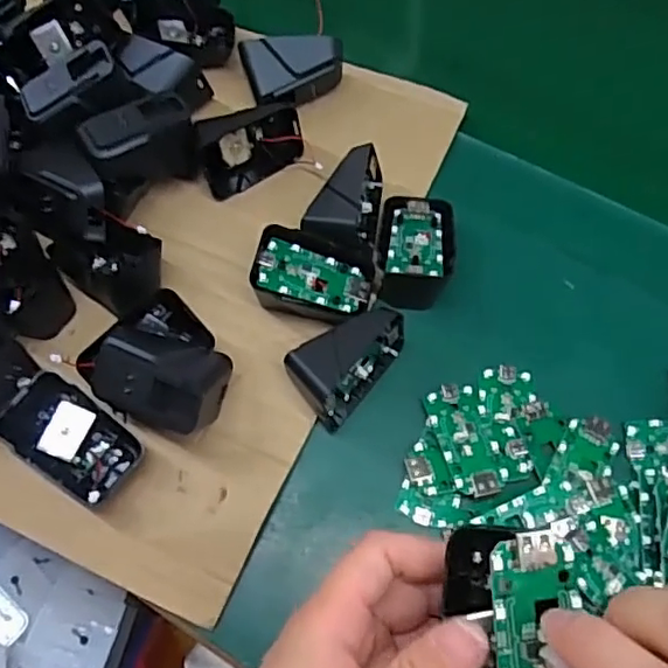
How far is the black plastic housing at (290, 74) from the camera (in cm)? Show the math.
Opposite edges: (241, 61), (343, 61)
Actual size ≈ 6.8 cm
Size in pixels = 343 - 241 = 102 px
Focal length ≈ 670 px
Distance from the camera = focal length · actual size / size in pixels = 670 · 6.8 / 102 = 44.7 cm
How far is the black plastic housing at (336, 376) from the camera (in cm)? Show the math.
Opposite edges: (298, 389), (403, 316)
Actual size ≈ 7.1 cm
Size in pixels = √((403 - 298)² + (389 - 316)²) = 128 px
Distance from the camera = focal length · actual size / size in pixels = 670 · 7.1 / 128 = 37.2 cm
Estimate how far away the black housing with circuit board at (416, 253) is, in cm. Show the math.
Opposite edges: (416, 198), (416, 310)
Actual size ≈ 6.8 cm
Size in pixels = 310 - 198 = 112 px
Distance from the camera = focal length · actual size / size in pixels = 670 · 6.8 / 112 = 40.7 cm
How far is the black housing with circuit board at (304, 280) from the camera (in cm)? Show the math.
Opposite edges: (252, 262), (375, 289)
Actual size ≈ 7.4 cm
Size in pixels = √((375 - 252)² + (289 - 262)²) = 126 px
Distance from the camera = focal length · actual size / size in pixels = 670 · 7.4 / 126 = 39.3 cm
